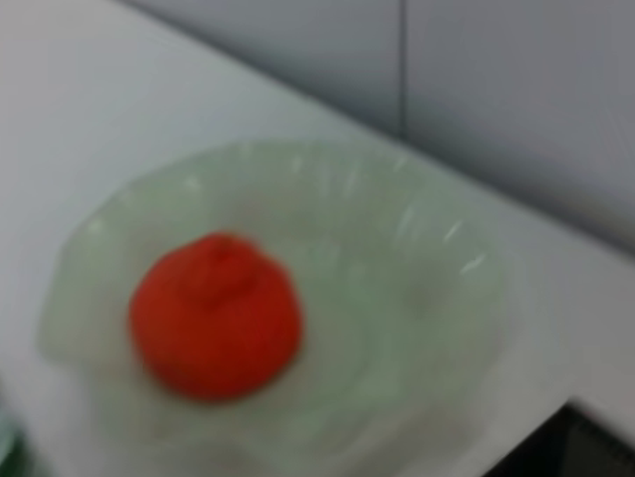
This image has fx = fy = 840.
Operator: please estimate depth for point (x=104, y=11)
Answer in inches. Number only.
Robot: 28
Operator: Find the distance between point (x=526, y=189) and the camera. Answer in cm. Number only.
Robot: 55
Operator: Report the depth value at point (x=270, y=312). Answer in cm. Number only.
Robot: 39
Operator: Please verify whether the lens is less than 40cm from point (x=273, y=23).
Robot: Nope.
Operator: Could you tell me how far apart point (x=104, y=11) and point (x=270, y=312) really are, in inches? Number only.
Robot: 17
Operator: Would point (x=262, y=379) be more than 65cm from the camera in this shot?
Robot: Nope.
